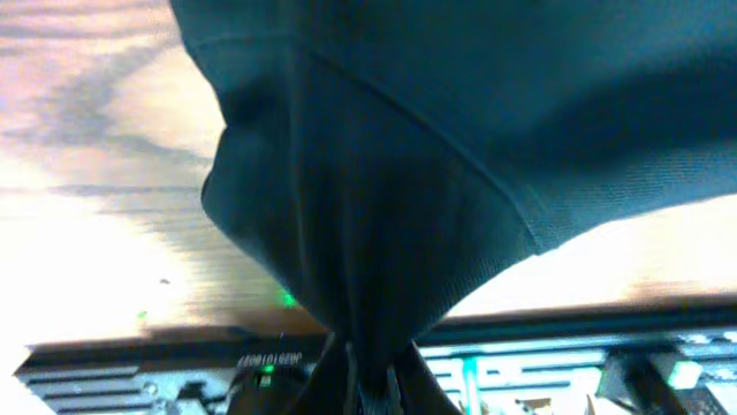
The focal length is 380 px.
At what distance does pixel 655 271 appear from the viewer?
230mm

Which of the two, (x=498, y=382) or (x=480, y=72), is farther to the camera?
(x=498, y=382)

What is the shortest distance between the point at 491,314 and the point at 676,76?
0.549 ft

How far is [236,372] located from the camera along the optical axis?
0.255m

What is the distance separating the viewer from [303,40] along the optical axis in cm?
15.9

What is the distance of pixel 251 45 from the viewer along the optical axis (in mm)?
164

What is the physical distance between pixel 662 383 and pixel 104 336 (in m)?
0.392

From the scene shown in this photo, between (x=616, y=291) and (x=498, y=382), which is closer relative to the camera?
(x=616, y=291)

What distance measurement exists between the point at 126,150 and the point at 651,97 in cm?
26.0

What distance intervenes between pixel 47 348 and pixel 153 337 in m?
0.092

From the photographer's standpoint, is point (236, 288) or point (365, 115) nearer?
point (365, 115)

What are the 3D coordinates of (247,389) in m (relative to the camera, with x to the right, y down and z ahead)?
(-0.082, 0.120, 0.246)

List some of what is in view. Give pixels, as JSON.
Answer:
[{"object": "cloth", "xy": [380, 173]}]

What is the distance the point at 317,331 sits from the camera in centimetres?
26.9

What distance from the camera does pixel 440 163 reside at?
0.584 feet

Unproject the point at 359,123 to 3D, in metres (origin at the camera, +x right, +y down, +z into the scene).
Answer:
(-0.005, -0.038, 0.171)

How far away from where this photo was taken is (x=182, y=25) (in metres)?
0.165

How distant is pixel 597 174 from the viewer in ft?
0.586
